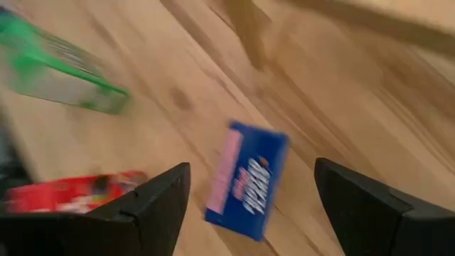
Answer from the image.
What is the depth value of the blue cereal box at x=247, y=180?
The depth is 6.9 inches.

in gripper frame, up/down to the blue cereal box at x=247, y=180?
Should be 1.7 inches down.

